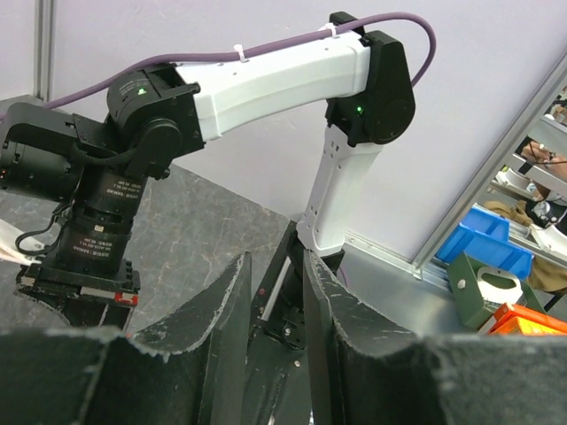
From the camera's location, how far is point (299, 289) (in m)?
0.634

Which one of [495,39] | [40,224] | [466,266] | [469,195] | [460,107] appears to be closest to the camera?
[40,224]

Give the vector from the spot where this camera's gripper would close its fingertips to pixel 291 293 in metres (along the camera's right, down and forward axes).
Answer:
(0.016, 0.117, 0.495)

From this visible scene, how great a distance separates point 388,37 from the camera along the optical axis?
375 millimetres

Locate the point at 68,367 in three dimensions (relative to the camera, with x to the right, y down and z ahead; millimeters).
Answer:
(-18, 13, 31)

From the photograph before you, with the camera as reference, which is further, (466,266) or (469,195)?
(466,266)

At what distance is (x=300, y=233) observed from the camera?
0.584 metres

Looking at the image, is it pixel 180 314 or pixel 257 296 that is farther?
pixel 257 296

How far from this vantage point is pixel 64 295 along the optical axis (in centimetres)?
33.2

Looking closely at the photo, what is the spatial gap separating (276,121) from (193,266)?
0.380 metres

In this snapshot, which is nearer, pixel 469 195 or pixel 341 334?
pixel 341 334

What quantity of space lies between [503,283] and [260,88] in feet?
2.732

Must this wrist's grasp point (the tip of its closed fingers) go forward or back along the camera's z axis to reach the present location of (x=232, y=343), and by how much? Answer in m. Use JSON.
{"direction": "back", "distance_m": 0.065}

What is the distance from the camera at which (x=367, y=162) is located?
0.478 metres

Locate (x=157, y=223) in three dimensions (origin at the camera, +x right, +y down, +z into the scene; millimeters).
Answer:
(-236, 21, 713)

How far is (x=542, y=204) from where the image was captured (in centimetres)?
147.5

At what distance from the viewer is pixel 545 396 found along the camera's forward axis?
30 mm

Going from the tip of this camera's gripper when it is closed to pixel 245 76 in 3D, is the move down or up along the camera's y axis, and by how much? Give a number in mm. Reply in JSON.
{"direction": "up", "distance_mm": 137}

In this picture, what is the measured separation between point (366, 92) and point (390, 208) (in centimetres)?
52.1

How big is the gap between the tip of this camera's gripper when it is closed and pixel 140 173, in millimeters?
210

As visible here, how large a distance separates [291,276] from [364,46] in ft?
1.274

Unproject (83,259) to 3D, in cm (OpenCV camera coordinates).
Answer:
(-17.5, 4.1, 33.2)

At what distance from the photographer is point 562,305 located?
283.0 cm

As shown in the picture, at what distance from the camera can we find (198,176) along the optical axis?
89.5 centimetres

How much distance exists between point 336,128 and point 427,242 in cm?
53.9

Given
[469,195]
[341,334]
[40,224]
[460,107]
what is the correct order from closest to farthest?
[341,334] → [40,224] → [460,107] → [469,195]

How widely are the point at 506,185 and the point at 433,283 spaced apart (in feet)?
3.360
